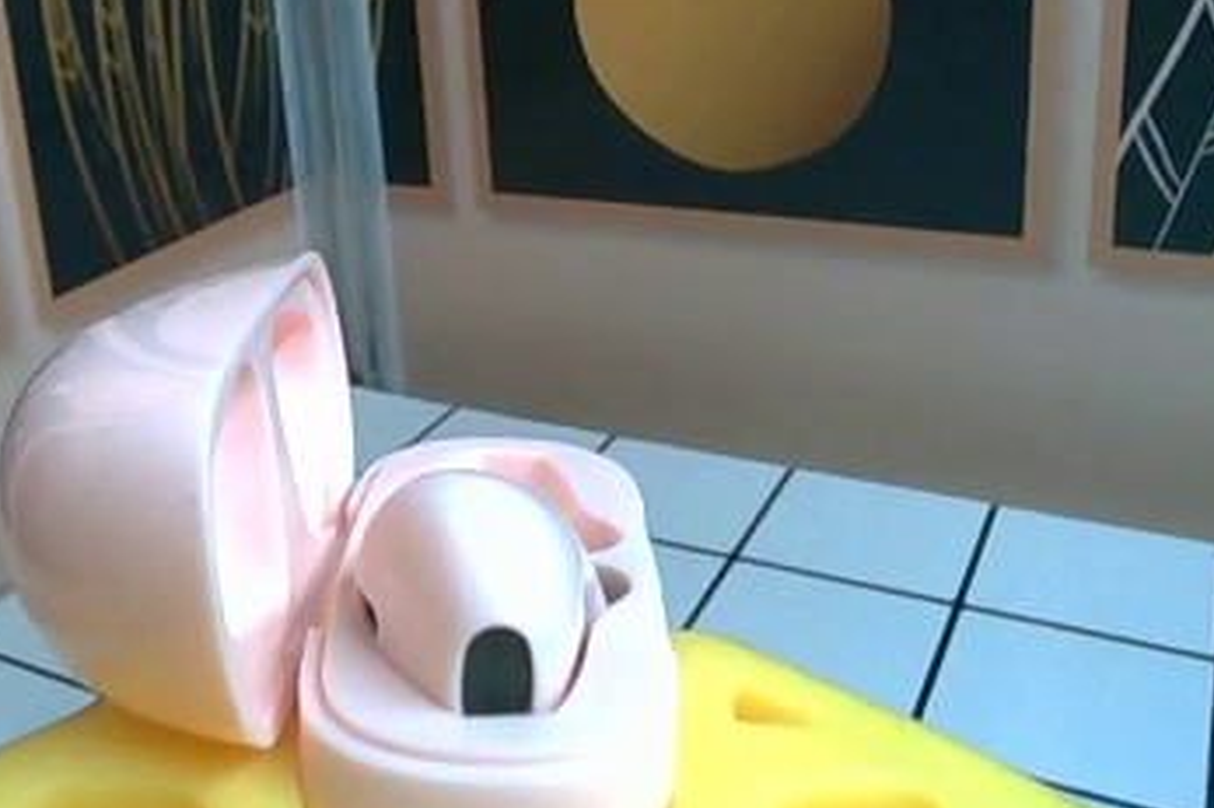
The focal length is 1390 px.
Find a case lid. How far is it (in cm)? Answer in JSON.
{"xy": [176, 456], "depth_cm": 6.8}
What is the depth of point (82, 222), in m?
0.717
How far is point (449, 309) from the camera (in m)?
0.890
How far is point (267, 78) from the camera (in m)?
0.843
